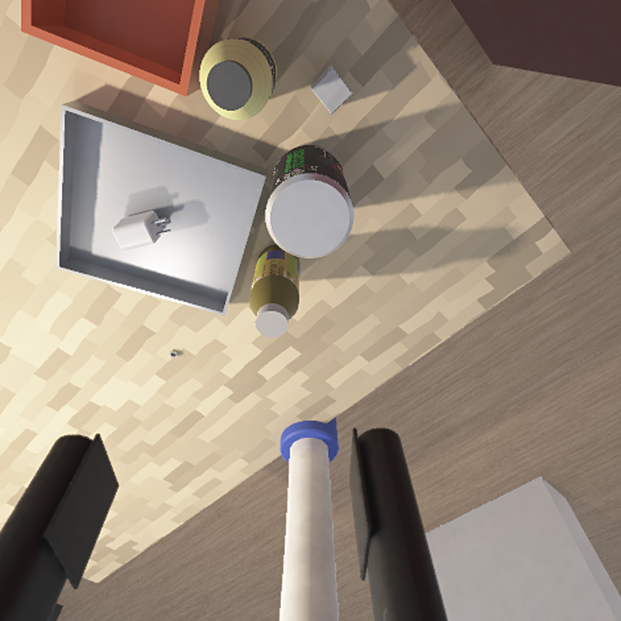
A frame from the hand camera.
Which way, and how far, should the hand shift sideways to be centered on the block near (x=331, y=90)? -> Right: 4.7 cm.
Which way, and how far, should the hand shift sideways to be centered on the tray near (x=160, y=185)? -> Left: 12.6 cm.
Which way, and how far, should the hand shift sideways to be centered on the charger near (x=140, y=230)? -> Left: 14.3 cm.
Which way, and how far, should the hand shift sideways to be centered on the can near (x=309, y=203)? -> Right: 2.6 cm.
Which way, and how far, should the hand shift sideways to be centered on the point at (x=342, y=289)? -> Right: 6.8 cm.
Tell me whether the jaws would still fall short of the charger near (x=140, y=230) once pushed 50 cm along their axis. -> No.
